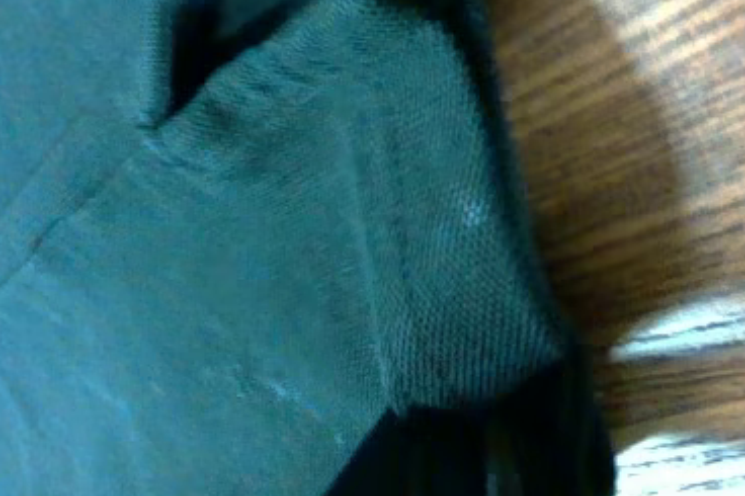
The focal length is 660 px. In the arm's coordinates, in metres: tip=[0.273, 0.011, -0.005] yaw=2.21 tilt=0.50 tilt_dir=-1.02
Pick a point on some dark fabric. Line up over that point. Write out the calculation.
Dark fabric: at (213, 324)
Spot straight below the gripper: (480, 398)
Gap right in the picture ≈ -0.057 m
Gap up in the picture ≈ -0.004 m
Picture right, in the arm's axes = (cos(yaw), sin(yaw)) = (cos(2.21), sin(2.21)) = (-0.597, 0.803)
Picture up, in the arm's axes = (-sin(yaw), cos(yaw)) = (-0.803, -0.597)
Move = gap right * picture right + gap up * picture up = -0.057 * (-0.597, 0.803) + (-0.004) * (-0.803, -0.597) = (0.037, -0.043) m
New position = tip + move = (0.273, 0.011) + (0.037, -0.043) = (0.310, -0.032) m
Distance to move = sqrt(0.037^2 + (-0.043)^2) = 0.057 m
Lined up before moving (within 0.02 m)? 0.057 >= 0.02, so no
